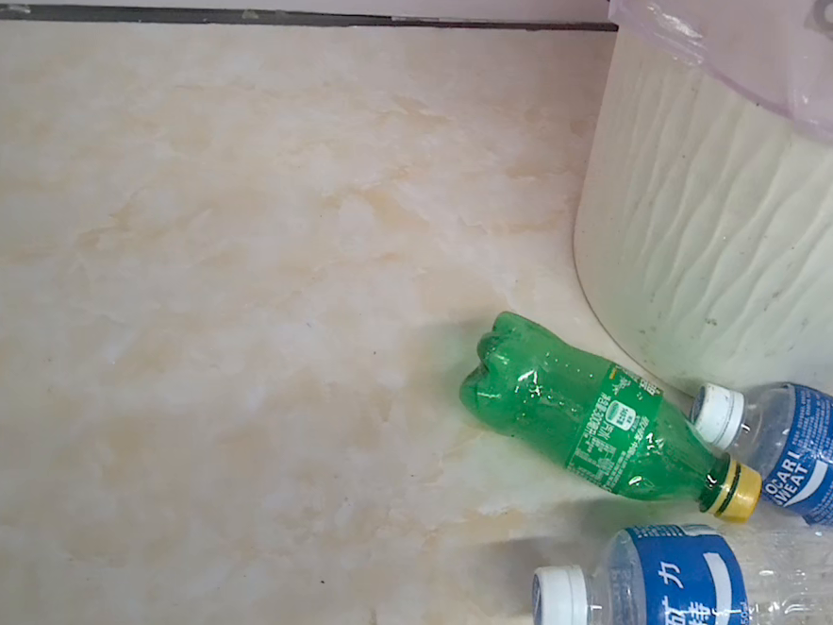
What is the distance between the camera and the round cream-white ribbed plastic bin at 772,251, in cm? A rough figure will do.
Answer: Approx. 28cm
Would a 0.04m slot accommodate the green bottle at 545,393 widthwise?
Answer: No
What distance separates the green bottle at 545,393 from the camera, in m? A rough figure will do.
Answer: Approx. 0.32m
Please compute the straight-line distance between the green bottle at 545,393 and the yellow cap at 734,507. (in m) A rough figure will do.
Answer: Approx. 0.11m
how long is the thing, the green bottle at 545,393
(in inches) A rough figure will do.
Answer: Approx. 6in
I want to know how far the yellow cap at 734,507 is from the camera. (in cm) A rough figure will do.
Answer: Approx. 32cm
